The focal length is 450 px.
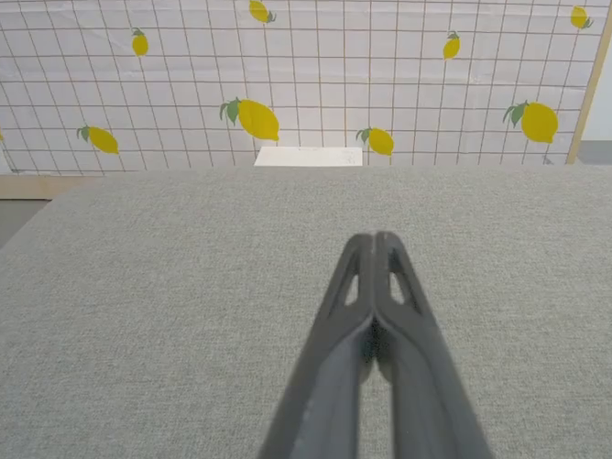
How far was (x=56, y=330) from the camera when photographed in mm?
304

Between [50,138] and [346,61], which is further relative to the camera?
[50,138]

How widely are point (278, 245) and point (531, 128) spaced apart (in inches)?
30.44

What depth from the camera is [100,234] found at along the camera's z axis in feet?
1.298

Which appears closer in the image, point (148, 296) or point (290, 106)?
point (148, 296)

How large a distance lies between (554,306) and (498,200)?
132 millimetres

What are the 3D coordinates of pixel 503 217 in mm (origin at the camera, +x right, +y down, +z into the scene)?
(161, -10, 355)

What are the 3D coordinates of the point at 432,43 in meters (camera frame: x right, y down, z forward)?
(0.237, -0.354, 0.823)

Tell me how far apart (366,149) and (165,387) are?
78.5 cm

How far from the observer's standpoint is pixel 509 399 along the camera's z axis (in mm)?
226

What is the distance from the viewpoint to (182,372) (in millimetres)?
262

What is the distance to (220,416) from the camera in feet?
0.778

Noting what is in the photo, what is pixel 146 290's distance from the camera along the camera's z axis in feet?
1.059

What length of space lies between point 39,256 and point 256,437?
25.6 centimetres

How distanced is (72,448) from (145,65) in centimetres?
82.0

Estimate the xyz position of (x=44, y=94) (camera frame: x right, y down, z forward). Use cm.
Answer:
(-53.3, -27.6, 95.7)

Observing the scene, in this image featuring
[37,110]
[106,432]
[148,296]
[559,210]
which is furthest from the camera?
[37,110]

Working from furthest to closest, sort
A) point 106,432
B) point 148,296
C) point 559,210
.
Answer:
1. point 559,210
2. point 148,296
3. point 106,432

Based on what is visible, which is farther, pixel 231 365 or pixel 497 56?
pixel 497 56

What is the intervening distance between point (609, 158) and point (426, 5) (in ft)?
2.308

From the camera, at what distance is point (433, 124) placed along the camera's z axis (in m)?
0.918

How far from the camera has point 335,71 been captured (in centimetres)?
87.5

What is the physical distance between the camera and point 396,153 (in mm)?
966
